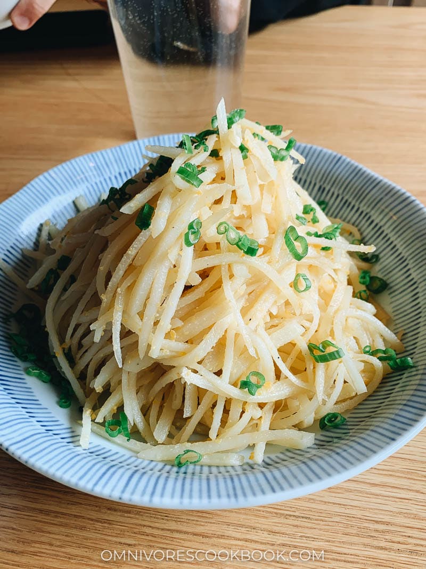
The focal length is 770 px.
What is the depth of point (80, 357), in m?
0.344
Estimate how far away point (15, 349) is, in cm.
34.5
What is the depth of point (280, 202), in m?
0.336
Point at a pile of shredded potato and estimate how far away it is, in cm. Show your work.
Position in the image: (212, 303)
Endpoints: (184, 137), (238, 462)
Size in the image = √((238 - 184)² + (462 - 137)²) = 329 px
Physical size ≈ 14.0 cm
Distance = focal length × physical size / size in the image = 770 × 14.0 / 329 = 32.8 cm
